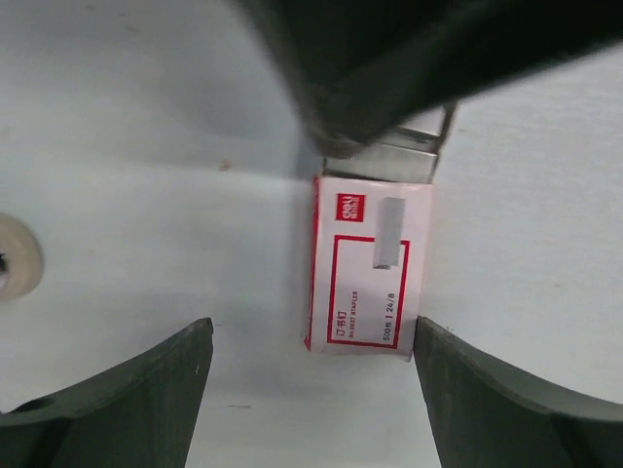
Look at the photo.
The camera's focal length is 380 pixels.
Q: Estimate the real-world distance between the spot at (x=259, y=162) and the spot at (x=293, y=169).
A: 1.3 cm.
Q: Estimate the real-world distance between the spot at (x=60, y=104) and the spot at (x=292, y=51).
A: 12.3 cm.
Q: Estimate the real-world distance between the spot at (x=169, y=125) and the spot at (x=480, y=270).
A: 12.7 cm.
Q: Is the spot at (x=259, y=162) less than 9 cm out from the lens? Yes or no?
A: No.
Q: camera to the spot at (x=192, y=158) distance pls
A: 13.7 cm.
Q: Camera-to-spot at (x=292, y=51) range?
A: 5.3 cm.
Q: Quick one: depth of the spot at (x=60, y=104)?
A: 13.4 cm.
